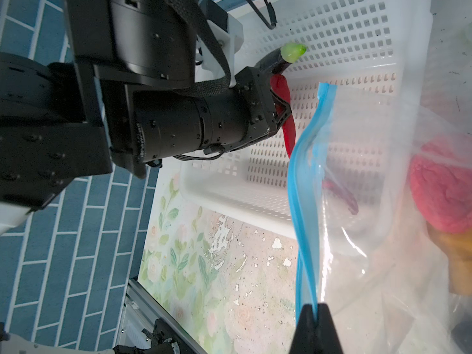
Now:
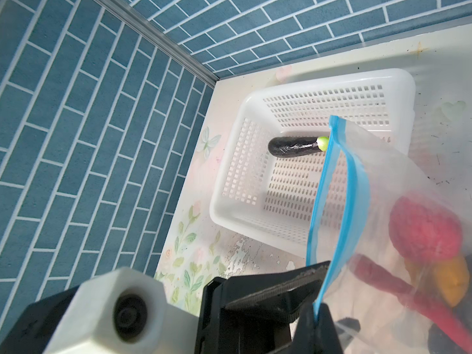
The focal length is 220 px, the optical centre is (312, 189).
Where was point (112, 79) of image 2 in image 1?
[51, 28]
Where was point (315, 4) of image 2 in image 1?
out of view
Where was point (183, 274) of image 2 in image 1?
[169, 252]
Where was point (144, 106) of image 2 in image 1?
hidden
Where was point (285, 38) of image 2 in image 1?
out of view
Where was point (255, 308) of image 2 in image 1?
moved
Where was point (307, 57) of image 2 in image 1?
out of view
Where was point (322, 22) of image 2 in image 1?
out of view
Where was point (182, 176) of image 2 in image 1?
hidden
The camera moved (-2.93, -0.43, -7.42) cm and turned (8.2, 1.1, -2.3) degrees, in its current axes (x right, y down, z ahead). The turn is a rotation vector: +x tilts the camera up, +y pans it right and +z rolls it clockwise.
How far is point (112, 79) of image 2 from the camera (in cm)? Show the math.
In image 1: (51, 28)
Lens distortion: small, but non-square pixels can throw off triangulation
Estimated depth ≈ 58.1 cm
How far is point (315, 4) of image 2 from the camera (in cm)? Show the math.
In image 1: out of view, so can't triangulate
Estimated depth ≈ 44.7 cm
